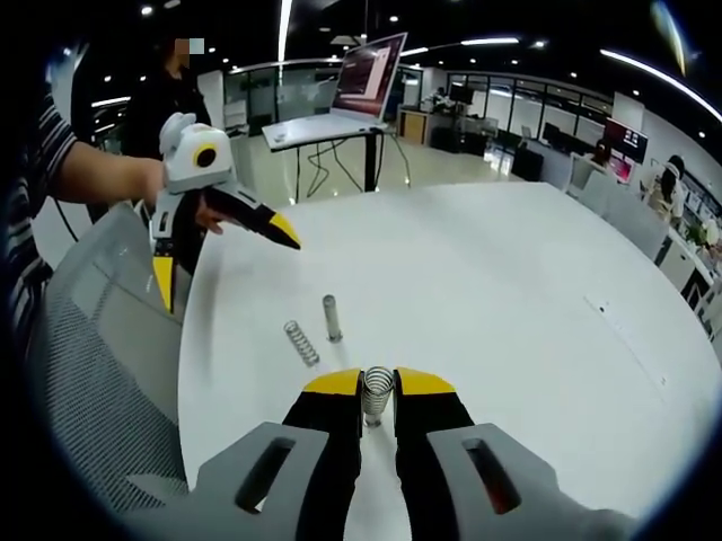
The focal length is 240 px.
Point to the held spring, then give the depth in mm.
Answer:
(377, 382), 117 mm

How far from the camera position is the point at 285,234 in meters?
0.256

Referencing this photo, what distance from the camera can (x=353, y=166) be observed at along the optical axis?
2.887m

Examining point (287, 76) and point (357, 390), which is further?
point (287, 76)

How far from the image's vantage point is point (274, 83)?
153.51 inches

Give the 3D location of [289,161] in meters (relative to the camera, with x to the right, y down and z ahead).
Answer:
(-1.230, -1.625, 3.246)

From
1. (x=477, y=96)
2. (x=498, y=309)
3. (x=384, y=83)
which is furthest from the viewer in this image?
(x=477, y=96)

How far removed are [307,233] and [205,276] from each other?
0.188 metres

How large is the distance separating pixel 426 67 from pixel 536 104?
282.2cm

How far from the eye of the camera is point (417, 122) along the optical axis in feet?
14.422

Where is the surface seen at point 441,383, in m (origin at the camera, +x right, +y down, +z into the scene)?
(0.030, 0.048, 0.089)

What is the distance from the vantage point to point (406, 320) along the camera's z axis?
26.3 cm

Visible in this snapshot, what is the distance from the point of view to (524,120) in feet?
12.259

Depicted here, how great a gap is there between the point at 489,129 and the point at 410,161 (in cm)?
253.7

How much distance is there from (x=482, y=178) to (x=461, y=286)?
12.011ft

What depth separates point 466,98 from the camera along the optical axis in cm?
389.1

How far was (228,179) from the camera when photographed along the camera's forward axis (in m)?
0.224

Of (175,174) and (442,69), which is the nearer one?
(175,174)
